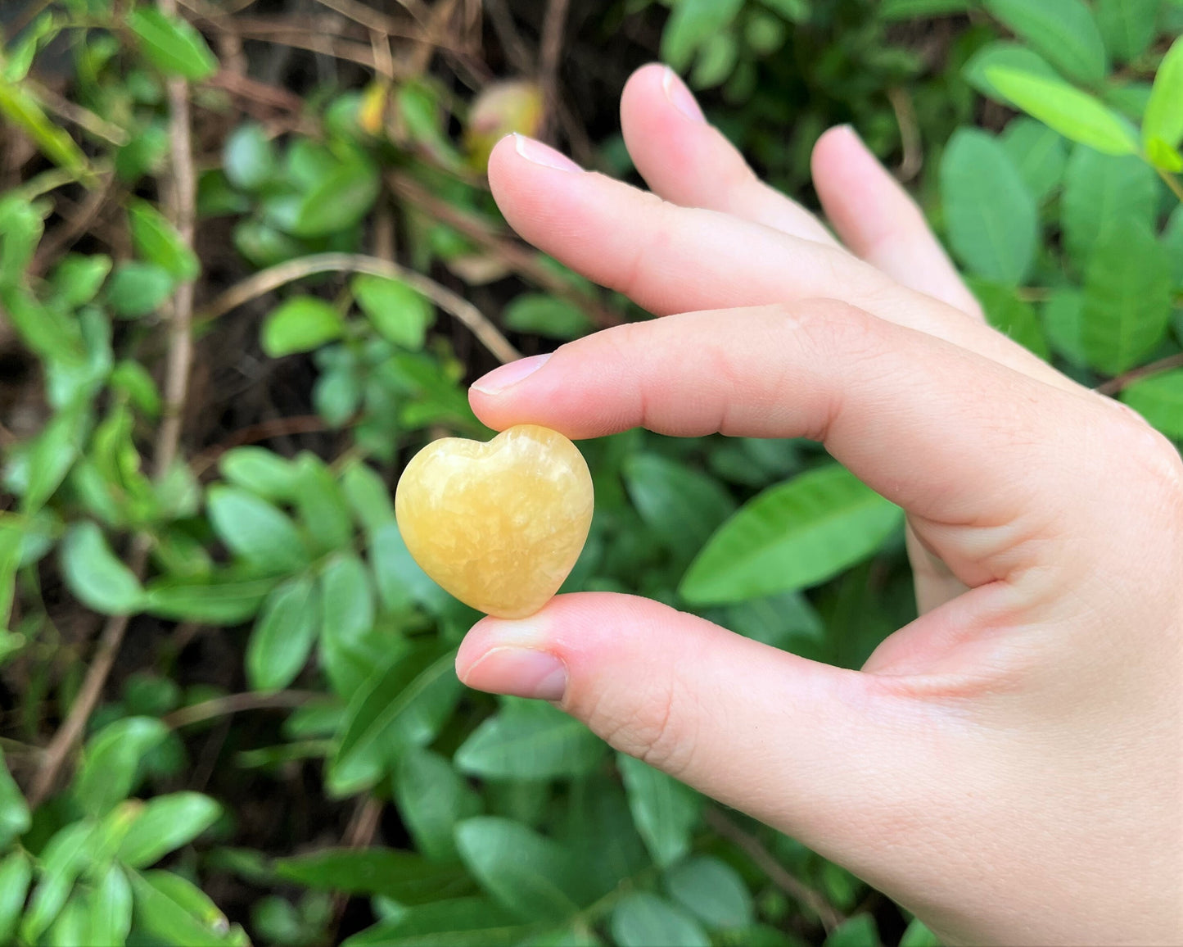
| estimated width of the green leaf at 790,537 | 17 mm |
| depth at the green leaf at 790,537 | 183 mm |
| the heart-shaped crystal grip opening | 24 mm |
